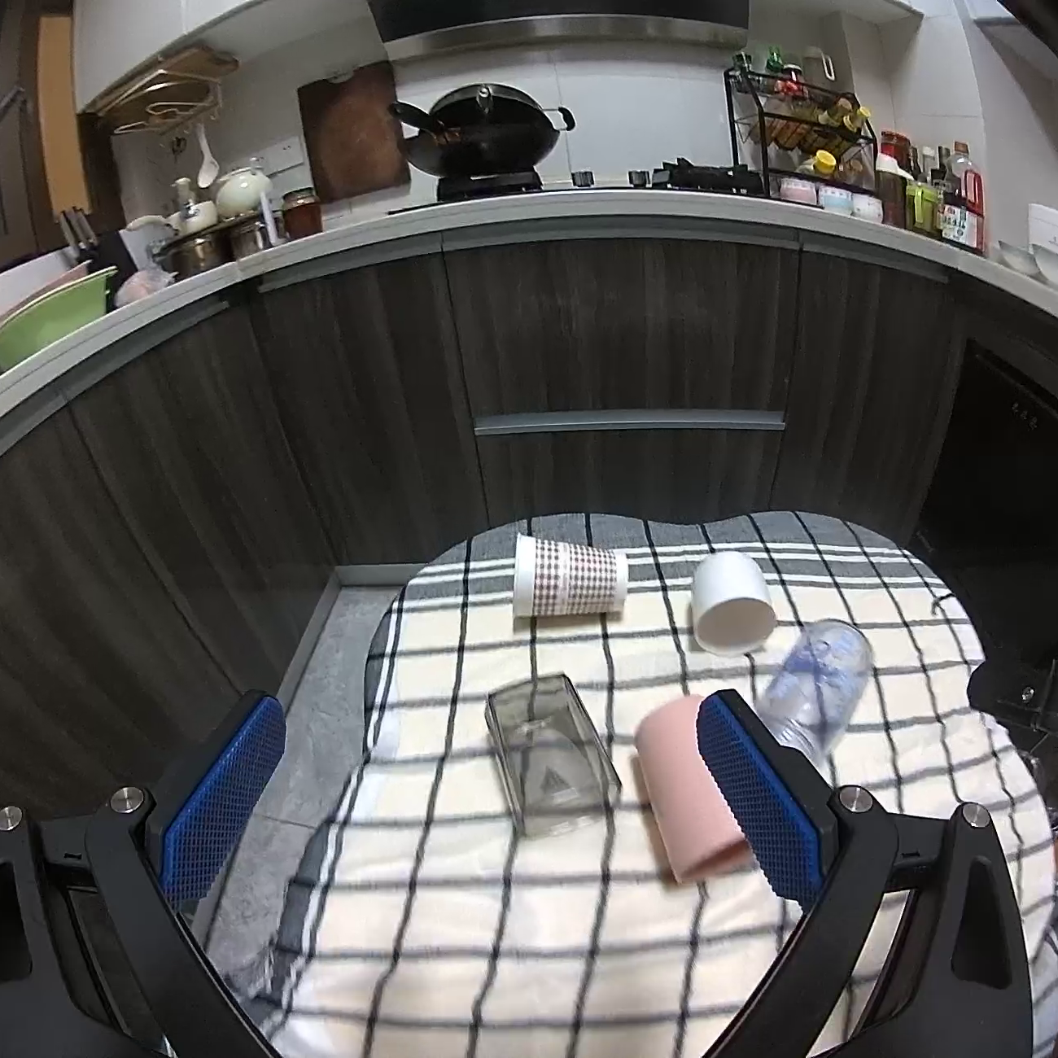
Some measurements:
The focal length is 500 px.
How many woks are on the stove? There is one wok on the stove.
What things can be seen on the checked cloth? On the cloth are a patterned paper cup, a white cup, a pink cup, a clear grey container and a clear plastic cup or bottle.
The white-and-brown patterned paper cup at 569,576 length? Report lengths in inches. 3.7 inches.
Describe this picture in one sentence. A gripper with blue pads reaches over several cups lying on a checked cloth in a kitchen with dark wood-look cabinets and a wok on the stove.
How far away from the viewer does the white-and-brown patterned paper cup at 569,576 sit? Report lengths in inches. 15.8 inches.
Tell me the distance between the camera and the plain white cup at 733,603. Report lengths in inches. 13.5 inches.
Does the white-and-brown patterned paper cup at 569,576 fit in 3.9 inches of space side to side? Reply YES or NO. YES.
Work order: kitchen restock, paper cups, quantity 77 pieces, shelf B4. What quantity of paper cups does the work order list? The work order lists 77 pieces.
